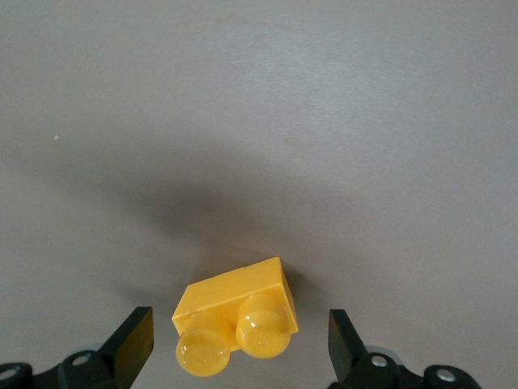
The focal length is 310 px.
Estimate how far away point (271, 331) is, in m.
0.14
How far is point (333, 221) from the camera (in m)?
0.19
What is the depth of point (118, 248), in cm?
19.6
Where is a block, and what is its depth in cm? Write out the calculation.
Position in the image: (241, 308)
Endpoints: (181, 336), (292, 301)
Size in pixels = sqrt((292 - 181)^2 + (336 - 301)^2) = 116 px
True size: about 5.5 cm
Depth = focal length * true size / size in pixels = 310 * 5.5 / 116 = 14.7 cm
